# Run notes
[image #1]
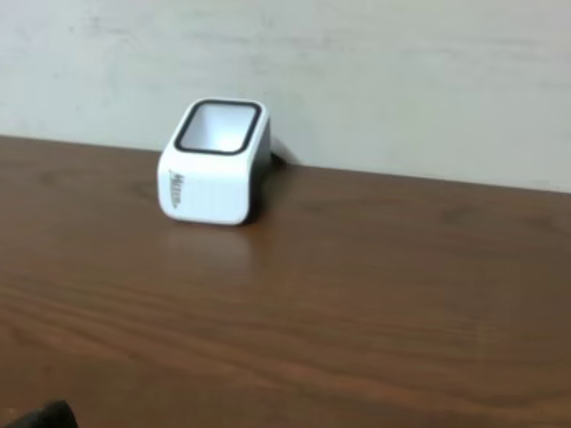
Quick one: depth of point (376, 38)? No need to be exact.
Around 21 inches
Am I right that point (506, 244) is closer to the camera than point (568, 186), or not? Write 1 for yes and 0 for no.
1
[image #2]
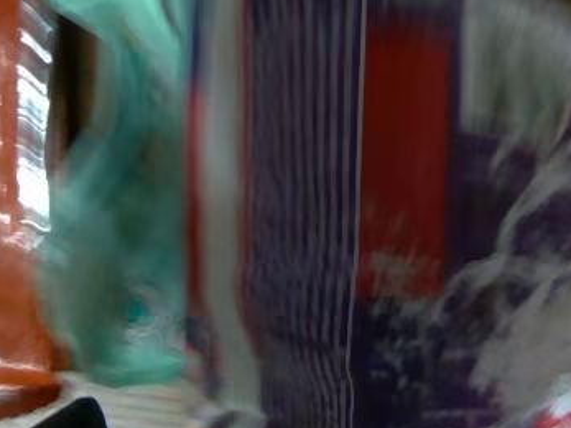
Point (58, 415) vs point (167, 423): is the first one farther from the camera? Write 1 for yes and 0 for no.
0
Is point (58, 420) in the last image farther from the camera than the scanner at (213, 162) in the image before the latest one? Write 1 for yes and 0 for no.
0
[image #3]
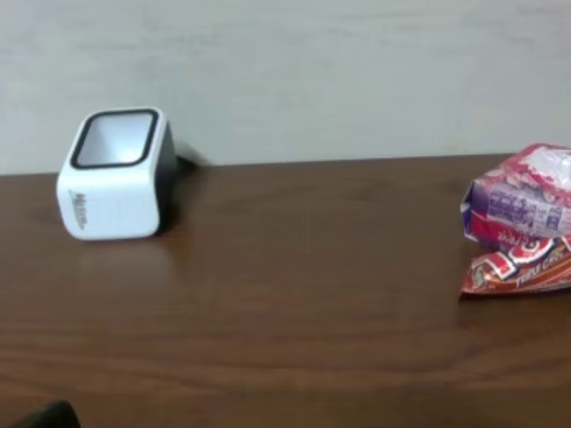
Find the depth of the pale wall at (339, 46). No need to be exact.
Around 21 inches
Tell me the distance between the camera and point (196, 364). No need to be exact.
Around 14 inches
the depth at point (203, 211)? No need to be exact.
Around 21 inches
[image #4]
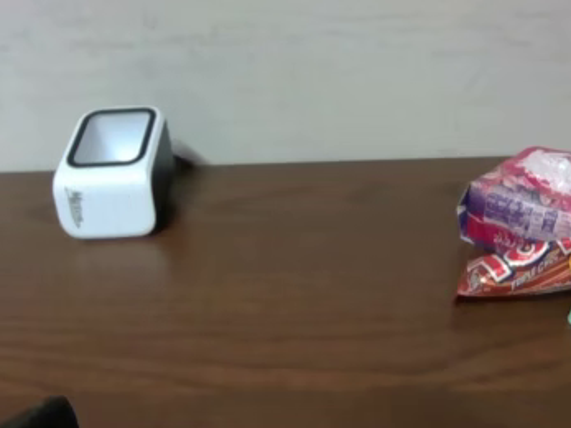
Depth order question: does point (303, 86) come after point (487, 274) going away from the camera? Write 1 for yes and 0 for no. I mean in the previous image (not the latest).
1
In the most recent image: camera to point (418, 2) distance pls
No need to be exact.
Around 20 inches
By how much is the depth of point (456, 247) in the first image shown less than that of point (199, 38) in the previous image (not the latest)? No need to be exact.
4 inches
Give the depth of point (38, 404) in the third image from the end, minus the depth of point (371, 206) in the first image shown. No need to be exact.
-16 inches
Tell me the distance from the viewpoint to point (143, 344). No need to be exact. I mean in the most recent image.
Around 14 inches
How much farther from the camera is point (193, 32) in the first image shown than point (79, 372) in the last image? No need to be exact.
10 inches
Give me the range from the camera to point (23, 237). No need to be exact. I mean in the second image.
Around 5 inches
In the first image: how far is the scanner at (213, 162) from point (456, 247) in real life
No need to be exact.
Around 9 inches
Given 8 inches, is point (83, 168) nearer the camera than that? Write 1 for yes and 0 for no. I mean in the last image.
0
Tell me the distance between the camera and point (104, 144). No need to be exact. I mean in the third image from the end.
Around 6 inches
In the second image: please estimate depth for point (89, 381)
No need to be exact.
Around 6 inches
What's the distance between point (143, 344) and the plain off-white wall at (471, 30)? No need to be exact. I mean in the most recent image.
Around 16 inches
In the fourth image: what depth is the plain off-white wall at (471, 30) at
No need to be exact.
Around 20 inches
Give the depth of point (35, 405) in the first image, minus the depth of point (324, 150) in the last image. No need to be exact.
-11 inches
